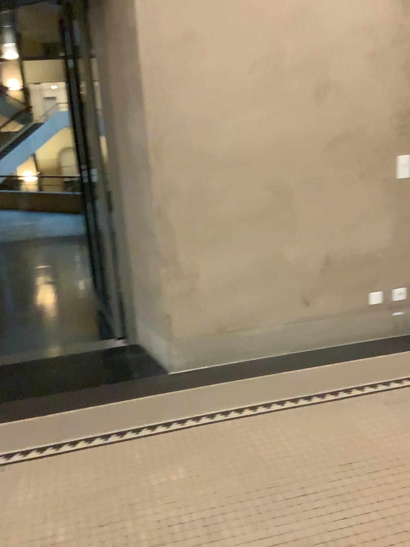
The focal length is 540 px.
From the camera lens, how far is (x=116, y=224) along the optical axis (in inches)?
141

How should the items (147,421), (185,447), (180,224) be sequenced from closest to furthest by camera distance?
(185,447) < (147,421) < (180,224)

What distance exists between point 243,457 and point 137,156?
1833 mm

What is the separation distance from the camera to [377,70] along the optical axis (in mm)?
3312

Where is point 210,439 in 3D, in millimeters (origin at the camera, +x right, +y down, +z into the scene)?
(29, 831, 2700)

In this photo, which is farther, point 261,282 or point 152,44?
point 261,282

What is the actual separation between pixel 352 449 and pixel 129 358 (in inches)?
68.4

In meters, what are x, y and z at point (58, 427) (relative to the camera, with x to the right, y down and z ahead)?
(-0.78, 0.82, 2.90)

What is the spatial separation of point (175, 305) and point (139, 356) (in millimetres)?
613

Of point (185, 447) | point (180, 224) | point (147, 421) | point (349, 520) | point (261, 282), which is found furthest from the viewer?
point (261, 282)

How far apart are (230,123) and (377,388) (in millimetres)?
1749

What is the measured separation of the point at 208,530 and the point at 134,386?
1337 mm

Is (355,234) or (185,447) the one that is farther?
(355,234)

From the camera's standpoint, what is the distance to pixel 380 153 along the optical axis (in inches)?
136

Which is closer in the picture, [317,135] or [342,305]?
[317,135]

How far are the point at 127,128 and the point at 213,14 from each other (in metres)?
0.80

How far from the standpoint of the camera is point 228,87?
3.12m

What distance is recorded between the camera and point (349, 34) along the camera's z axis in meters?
3.21

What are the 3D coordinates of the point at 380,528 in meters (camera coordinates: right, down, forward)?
(0.66, 0.96, 2.03)

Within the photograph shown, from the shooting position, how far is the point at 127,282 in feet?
12.3

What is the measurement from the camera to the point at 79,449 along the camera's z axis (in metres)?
2.68

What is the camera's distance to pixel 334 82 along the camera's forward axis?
10.7 feet

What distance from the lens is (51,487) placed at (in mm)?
2402
